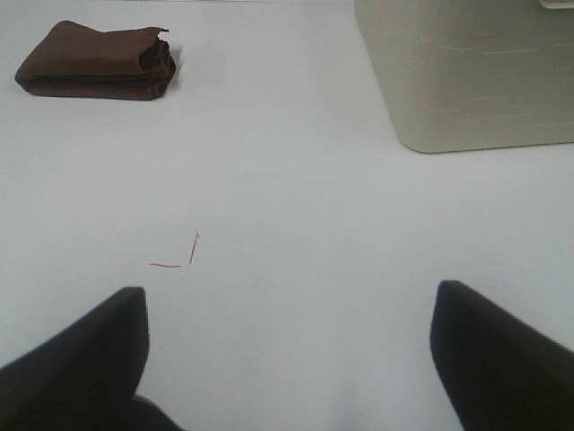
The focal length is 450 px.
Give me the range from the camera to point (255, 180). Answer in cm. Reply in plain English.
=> From the lens, point (255, 180) is about 45 centimeters away.
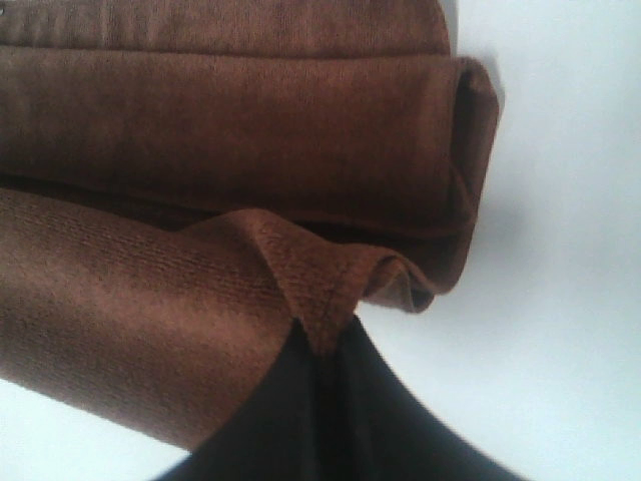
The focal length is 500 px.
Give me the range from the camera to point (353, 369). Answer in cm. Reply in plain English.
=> From the lens, point (353, 369) is about 9 centimeters away.
